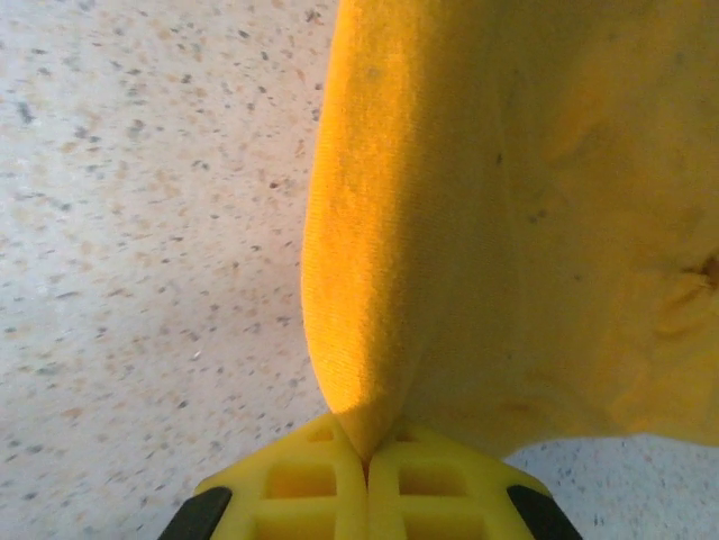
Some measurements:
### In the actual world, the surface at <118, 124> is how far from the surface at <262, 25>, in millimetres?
53

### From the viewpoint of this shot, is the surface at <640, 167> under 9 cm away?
No.

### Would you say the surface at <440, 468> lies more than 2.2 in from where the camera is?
Yes.

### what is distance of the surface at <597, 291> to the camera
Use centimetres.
18.5

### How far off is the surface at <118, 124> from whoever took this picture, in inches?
5.1

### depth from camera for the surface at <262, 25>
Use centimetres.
13.4

